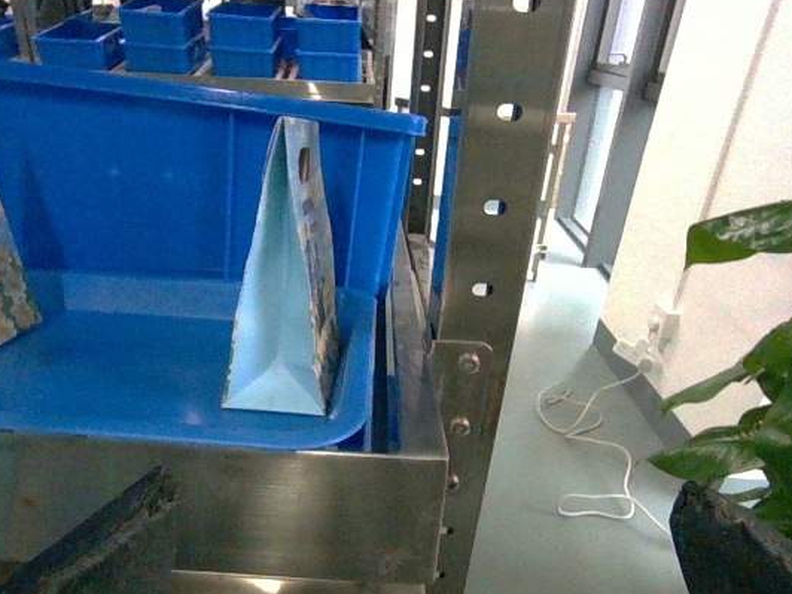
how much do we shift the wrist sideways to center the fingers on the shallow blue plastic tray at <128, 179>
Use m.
left by 0.206 m
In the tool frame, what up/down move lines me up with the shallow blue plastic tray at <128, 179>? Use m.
down by 0.045 m
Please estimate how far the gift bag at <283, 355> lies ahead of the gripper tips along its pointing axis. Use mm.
204 mm
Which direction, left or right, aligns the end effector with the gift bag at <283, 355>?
left
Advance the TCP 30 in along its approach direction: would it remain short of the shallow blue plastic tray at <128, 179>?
no
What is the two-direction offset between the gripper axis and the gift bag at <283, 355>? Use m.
left by 0.062 m, down by 0.095 m
